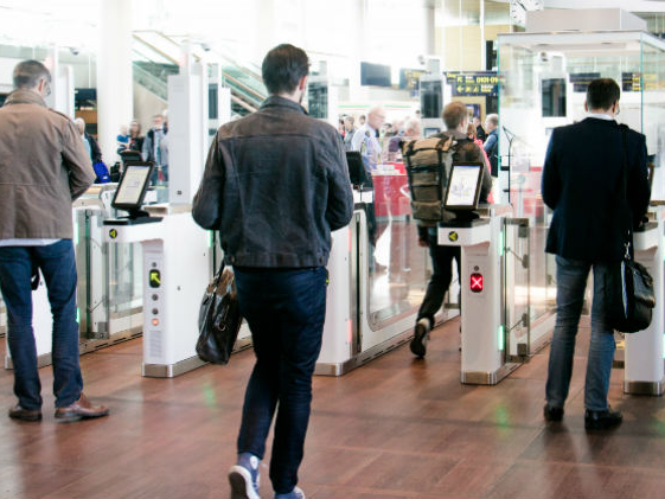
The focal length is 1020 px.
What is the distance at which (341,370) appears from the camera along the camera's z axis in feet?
18.9

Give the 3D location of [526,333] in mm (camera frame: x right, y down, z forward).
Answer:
(1130, 489, 5934)

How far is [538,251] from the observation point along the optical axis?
6236 millimetres

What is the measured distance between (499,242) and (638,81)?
1.29 meters

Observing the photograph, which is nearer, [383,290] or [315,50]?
[383,290]

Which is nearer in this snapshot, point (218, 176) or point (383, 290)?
point (218, 176)

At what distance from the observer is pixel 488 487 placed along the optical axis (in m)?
3.67

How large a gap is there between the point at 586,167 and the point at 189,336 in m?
2.60

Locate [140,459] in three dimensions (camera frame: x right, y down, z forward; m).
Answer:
(-0.77, 0.84, 4.11)

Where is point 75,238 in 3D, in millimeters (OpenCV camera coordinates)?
(-1637, -68, 6560)

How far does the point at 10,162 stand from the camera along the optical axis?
4.48 meters

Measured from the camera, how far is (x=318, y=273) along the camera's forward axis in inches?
127

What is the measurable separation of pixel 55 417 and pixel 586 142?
271 centimetres

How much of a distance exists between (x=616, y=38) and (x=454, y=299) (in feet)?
8.73

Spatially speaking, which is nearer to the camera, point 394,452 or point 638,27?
point 394,452

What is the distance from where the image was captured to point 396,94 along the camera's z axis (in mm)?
24520

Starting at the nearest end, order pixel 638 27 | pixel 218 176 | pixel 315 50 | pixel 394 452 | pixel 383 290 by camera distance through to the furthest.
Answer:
pixel 218 176, pixel 394 452, pixel 638 27, pixel 383 290, pixel 315 50

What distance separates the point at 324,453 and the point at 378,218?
2695 millimetres

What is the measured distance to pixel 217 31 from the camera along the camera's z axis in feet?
67.7

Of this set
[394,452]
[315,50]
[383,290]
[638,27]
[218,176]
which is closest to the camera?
[218,176]

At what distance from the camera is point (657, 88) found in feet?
19.0

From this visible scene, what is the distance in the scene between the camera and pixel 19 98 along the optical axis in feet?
15.1

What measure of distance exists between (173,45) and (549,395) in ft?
48.2
